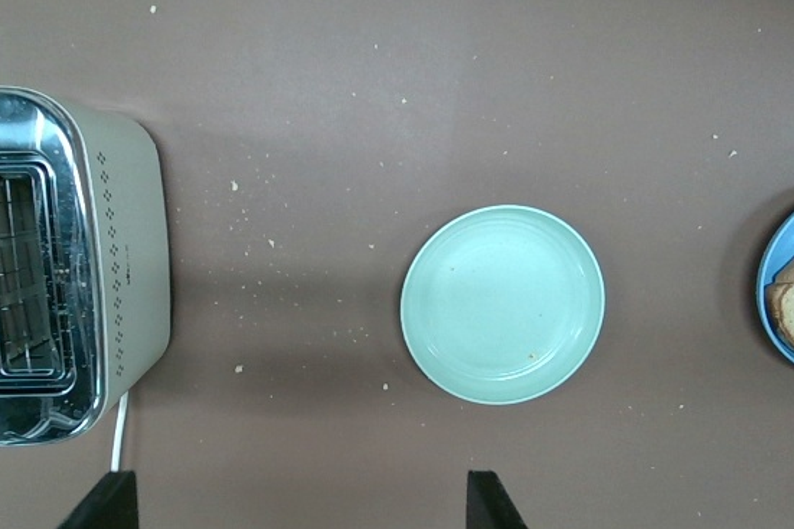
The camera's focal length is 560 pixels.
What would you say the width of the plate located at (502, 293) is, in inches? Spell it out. eight inches
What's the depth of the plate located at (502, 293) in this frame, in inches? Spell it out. twenty-two inches
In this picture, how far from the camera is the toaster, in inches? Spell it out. fourteen inches
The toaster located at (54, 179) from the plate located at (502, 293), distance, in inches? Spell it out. sixteen inches
